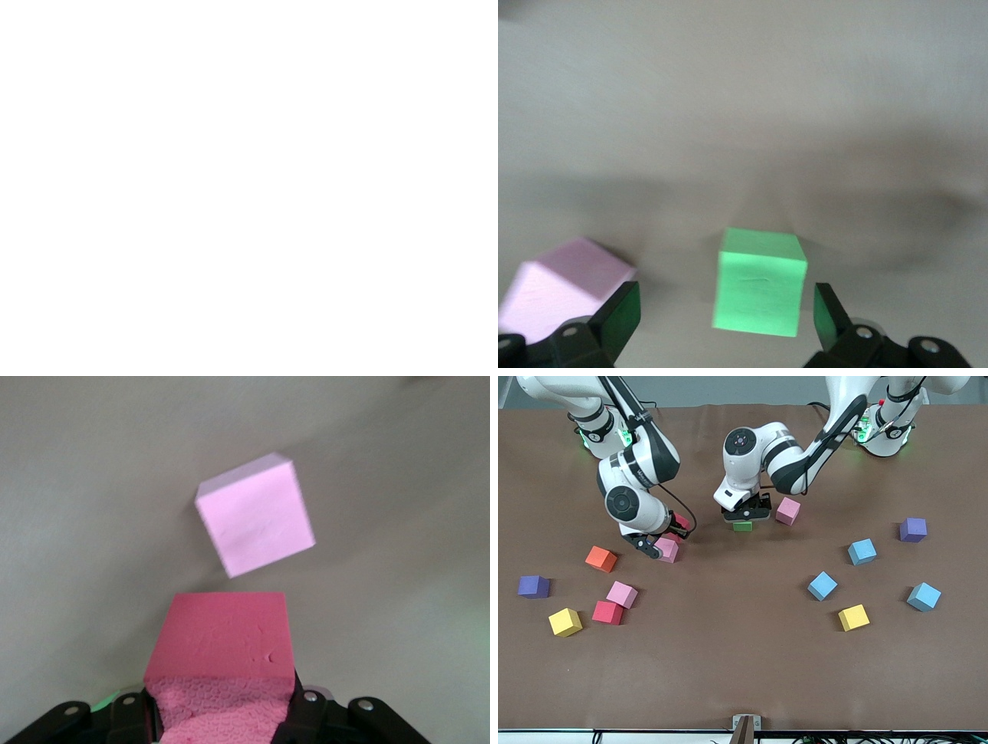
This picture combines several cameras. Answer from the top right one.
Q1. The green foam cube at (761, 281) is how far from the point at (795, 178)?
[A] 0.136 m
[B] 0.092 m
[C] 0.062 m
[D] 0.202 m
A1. B

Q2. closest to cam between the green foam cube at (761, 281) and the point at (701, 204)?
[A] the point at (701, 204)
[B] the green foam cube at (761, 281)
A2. B

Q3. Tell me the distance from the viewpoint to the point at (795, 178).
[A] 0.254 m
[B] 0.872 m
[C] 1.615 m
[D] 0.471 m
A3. A

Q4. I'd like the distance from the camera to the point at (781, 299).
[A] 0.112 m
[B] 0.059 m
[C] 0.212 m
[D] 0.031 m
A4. C

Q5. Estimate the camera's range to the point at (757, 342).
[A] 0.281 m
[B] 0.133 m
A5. A

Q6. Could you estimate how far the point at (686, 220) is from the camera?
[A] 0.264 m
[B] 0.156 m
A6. A

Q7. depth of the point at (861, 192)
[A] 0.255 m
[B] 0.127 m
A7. A

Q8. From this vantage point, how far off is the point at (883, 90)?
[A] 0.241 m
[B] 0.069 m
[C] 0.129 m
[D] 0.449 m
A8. A

